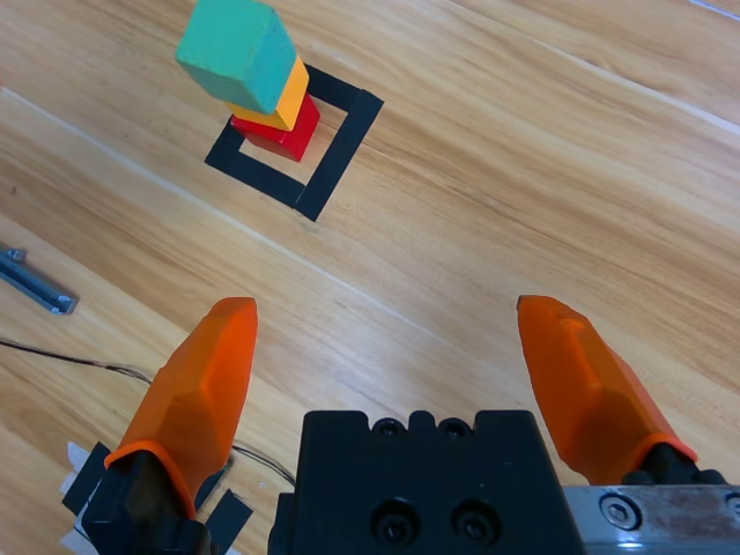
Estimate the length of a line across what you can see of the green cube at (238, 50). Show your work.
Physical size ≈ 5.6 cm
Endpoints: (186, 29), (291, 71)
Size in pixels = √((291 - 186)² + (71 - 29)²) = 113 px
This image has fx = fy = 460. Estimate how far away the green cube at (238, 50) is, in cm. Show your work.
Distance = focal length · physical size / size in pixels = 460 · 5.6 / 113 = 22.8 cm
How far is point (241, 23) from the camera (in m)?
0.22
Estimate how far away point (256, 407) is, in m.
0.33
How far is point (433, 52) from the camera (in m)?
0.33
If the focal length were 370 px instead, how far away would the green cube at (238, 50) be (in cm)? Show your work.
Distance = focal length · physical size / size in pixels = 370 · 5.6 / 113 = 18.3 cm
